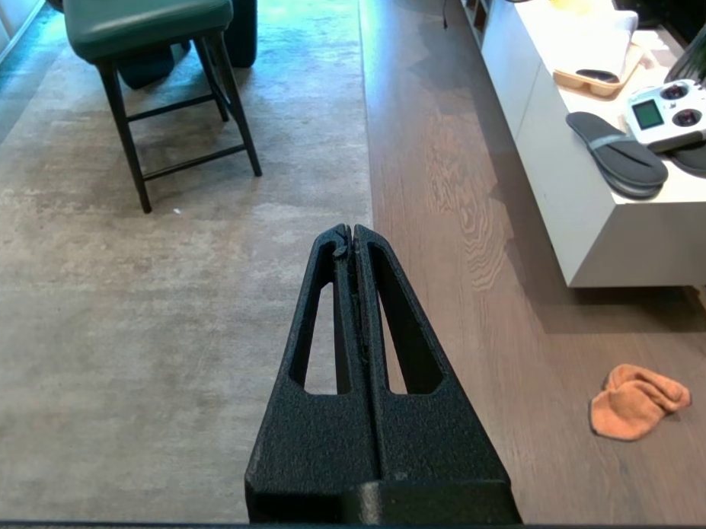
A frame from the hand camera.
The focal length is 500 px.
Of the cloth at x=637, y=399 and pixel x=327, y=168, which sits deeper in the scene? Pixel x=327, y=168.
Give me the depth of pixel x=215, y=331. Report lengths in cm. About 131.2 cm.
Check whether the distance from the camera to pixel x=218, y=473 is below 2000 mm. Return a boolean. True
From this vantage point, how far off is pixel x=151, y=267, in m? About 1.449 m.
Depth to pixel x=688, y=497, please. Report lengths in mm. About 1080 mm.
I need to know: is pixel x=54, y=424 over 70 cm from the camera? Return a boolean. True
